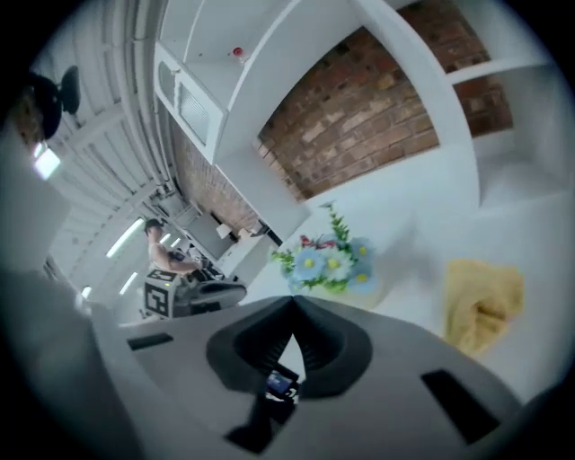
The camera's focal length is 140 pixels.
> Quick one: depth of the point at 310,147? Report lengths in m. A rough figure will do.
Looking through the camera, the point at 310,147 is about 0.59 m away.
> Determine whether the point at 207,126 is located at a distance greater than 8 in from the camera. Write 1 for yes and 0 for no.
1
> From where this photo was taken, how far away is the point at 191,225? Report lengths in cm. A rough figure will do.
The point at 191,225 is at a depth of 217 cm.
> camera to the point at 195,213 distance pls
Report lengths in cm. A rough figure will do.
Measured from the camera, the point at 195,213 is 275 cm away.
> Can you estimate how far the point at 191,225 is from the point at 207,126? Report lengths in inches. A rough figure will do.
The Euclidean distance from the point at 207,126 to the point at 191,225 measures 92 in.
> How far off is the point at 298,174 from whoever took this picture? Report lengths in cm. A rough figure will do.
From the lens, the point at 298,174 is about 75 cm away.
